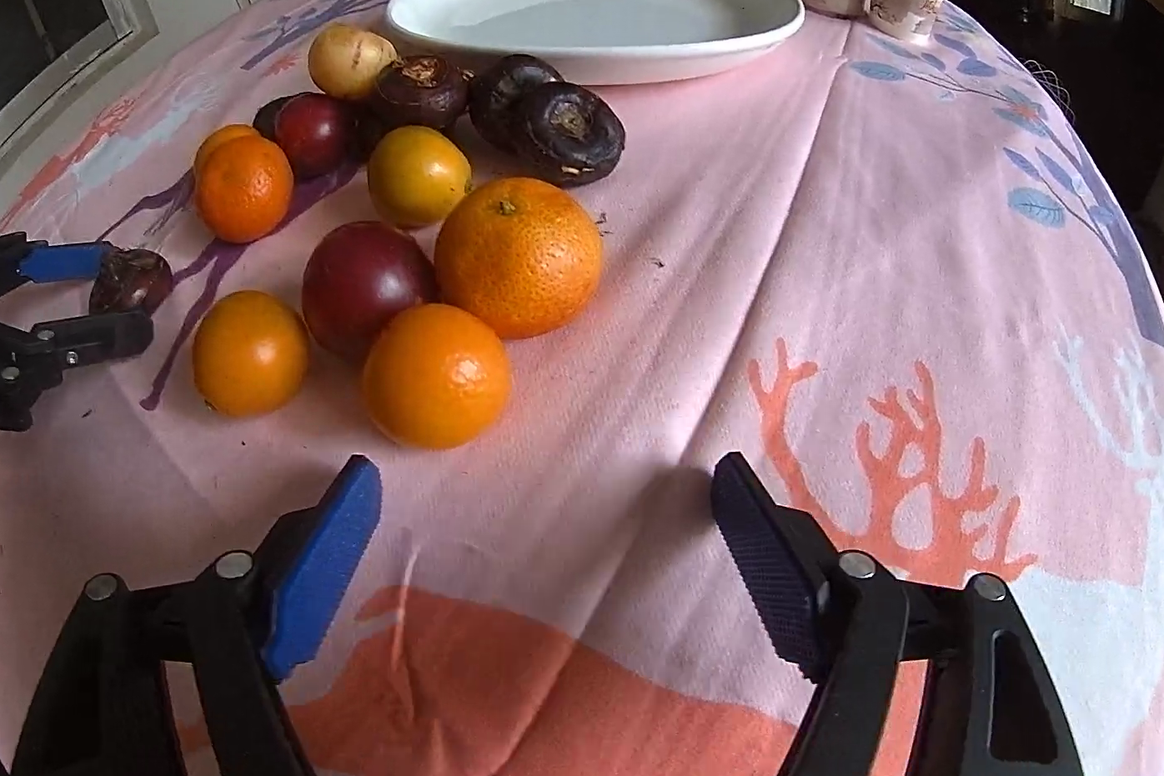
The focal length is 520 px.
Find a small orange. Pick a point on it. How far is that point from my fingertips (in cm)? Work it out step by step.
Where the fingertips would meet: pixel (552, 468), depth ≈ 12.9 cm
Small orange: pixel (436, 381), depth ≈ 11.3 cm
Ahead = object depth - fingertip depth = 11.3 - 12.9 = -1.6 cm
Right of the fingertips ≈ -2.6 cm
Down from the fingertips ≈ -2.4 cm
Straight-line distance = √(ahead² + right² + down²) = √((-1.6)² + (-2.6)² + (-2.4)²) = 3.9 cm
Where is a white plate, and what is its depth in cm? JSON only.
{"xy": [608, 12], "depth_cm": 29.5}
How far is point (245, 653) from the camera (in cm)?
5.1
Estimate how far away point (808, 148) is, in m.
0.196
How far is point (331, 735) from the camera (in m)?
0.084
